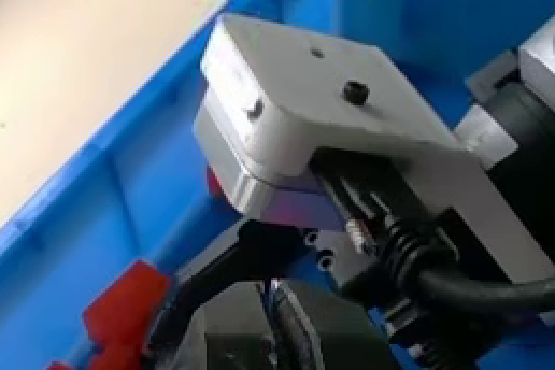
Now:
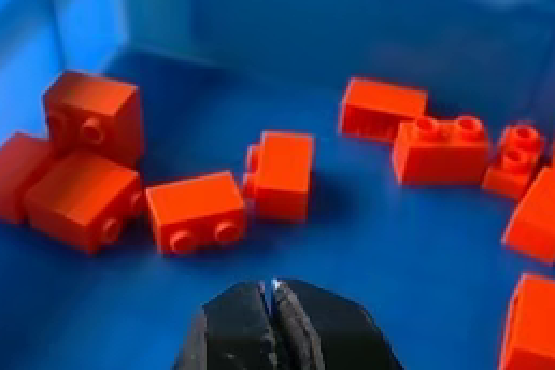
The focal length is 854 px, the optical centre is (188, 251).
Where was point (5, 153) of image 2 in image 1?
hidden
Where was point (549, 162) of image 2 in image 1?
out of view
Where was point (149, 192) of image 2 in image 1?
hidden
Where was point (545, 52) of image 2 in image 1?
out of view
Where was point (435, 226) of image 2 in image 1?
out of view
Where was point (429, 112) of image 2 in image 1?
out of view
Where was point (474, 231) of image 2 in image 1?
out of view
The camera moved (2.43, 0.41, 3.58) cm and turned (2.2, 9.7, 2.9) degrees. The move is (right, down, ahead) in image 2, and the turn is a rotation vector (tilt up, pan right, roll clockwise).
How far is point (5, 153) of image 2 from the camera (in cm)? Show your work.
Match in image 1: hidden, so can't triangulate
Depth ≈ 29.2 cm
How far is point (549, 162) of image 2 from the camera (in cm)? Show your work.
Match in image 1: out of view, so can't triangulate
Depth ≈ 29.9 cm
